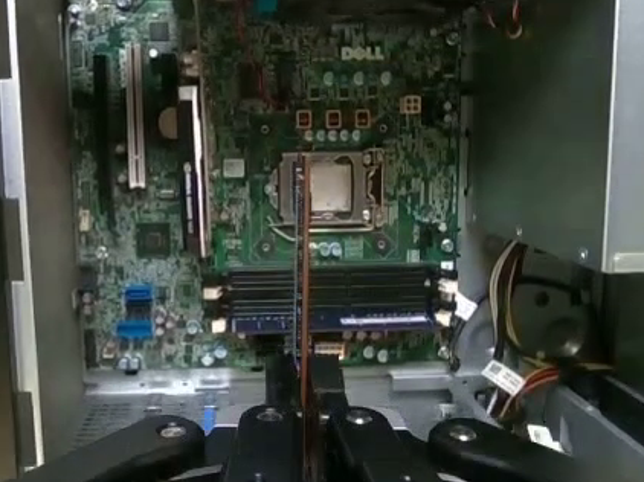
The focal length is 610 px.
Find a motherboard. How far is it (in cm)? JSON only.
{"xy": [142, 41], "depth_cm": 37.0}
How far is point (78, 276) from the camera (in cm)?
38.4
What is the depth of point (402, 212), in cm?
39.0
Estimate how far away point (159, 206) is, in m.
0.384
